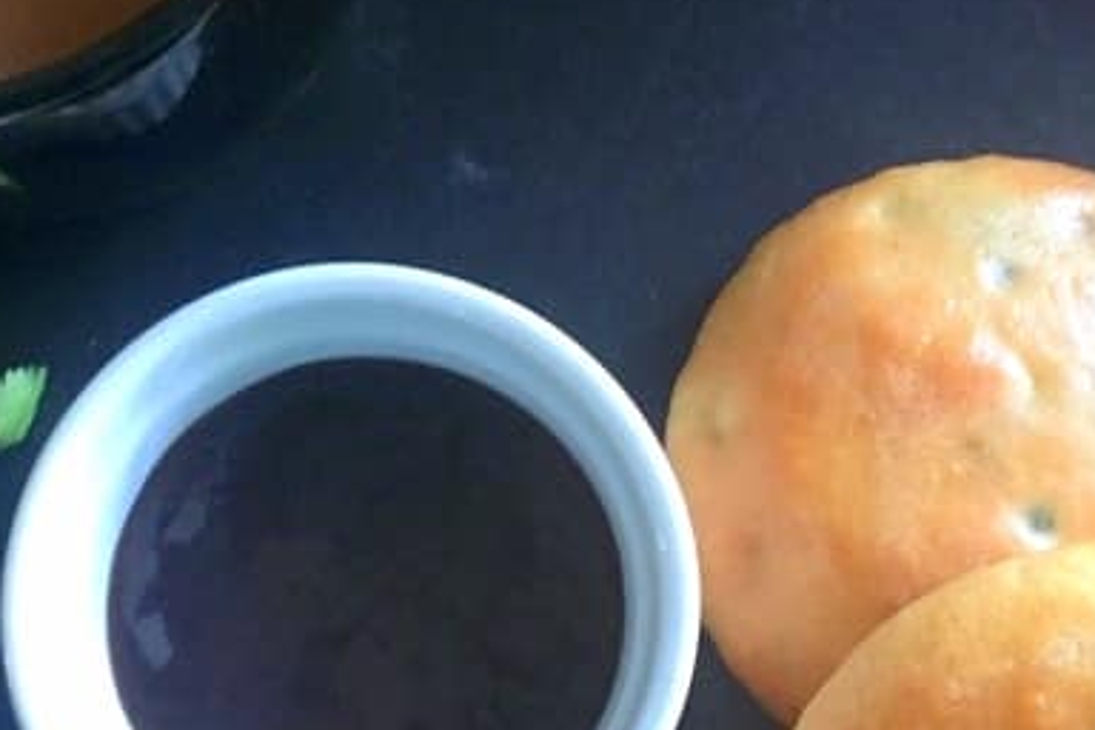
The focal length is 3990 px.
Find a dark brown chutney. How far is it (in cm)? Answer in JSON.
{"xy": [366, 611], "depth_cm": 39.6}
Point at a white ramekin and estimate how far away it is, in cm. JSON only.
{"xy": [98, 517], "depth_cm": 39.3}
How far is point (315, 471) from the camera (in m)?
0.399
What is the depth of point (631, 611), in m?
0.387
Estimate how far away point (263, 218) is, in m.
0.414
